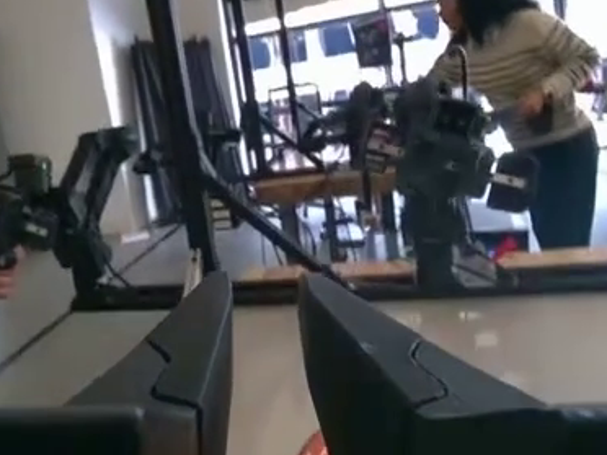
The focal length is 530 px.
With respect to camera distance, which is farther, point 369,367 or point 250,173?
point 250,173

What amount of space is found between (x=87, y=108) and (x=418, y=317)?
4.06m

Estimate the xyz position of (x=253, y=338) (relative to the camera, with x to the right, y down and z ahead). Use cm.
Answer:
(-7.7, 16.5, 79.5)

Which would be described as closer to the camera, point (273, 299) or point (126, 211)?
point (273, 299)

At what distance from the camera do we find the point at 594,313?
76.0cm

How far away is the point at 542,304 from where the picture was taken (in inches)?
31.59

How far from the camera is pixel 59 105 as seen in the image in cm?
418.6

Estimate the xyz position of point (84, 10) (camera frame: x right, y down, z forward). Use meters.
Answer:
(-1.764, -1.751, 3.997)

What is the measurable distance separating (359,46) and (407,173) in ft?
12.92

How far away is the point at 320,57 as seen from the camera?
14.404ft

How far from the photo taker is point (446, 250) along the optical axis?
0.85 metres

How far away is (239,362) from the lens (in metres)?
0.73

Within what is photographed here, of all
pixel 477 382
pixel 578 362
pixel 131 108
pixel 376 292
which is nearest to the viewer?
pixel 477 382

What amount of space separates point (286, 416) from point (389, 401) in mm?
562

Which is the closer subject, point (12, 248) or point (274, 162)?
point (12, 248)

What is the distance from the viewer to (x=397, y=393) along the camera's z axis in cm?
6.7

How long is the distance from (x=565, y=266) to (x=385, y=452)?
89.5cm

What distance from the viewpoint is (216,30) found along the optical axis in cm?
460.7

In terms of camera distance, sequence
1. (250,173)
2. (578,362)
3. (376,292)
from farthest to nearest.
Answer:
1. (250,173)
2. (376,292)
3. (578,362)

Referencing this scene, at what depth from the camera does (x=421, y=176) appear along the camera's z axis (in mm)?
648

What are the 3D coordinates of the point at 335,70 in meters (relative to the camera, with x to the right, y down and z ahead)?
(0.248, -1.294, 4.410)

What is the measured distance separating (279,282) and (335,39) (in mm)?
3772

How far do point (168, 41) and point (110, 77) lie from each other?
12.641ft
